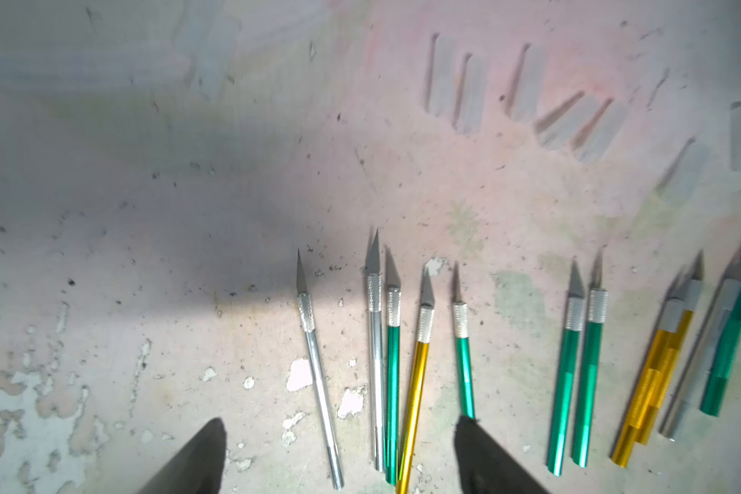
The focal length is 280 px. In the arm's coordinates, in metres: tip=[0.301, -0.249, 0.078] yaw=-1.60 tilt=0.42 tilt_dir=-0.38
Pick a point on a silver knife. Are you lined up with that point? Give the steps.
Silver knife: at (316, 364)
Spot straight below the gripper: (321, 344)
Offset right in the picture ≈ -0.003 m
Offset up in the picture ≈ -0.011 m
Picture right, in the arm's axes = (cos(yaw), sin(yaw)) = (cos(-1.60), sin(-1.60)) = (-0.029, -1.000)
Picture up, in the arm's axes = (-sin(yaw), cos(yaw)) = (1.000, -0.029)
Move = offset right · picture right + offset up · picture up = -0.003 · (-0.029, -1.000) + (-0.011) · (1.000, -0.029) = (-0.011, 0.003) m
New position = tip + move = (0.301, -0.249) + (-0.011, 0.003) = (0.290, -0.246) m
Distance to move = √((-0.011)² + 0.003²) = 0.011 m
Lined up (within 0.02 m)? 0.011 < 0.02, so yes
